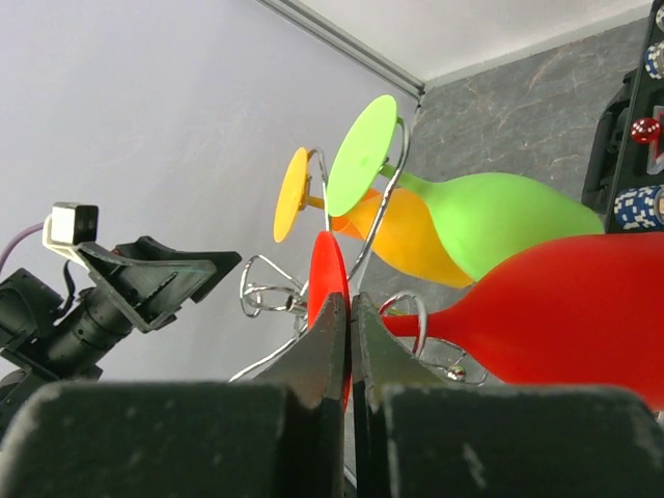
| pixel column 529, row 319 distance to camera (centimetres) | 17 |
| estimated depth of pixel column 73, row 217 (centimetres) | 45 |
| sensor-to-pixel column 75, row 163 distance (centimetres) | 72 |
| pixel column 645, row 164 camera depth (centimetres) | 41 |
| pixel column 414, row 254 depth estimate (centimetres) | 36 |
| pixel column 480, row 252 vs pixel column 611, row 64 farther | pixel column 611, row 64 |
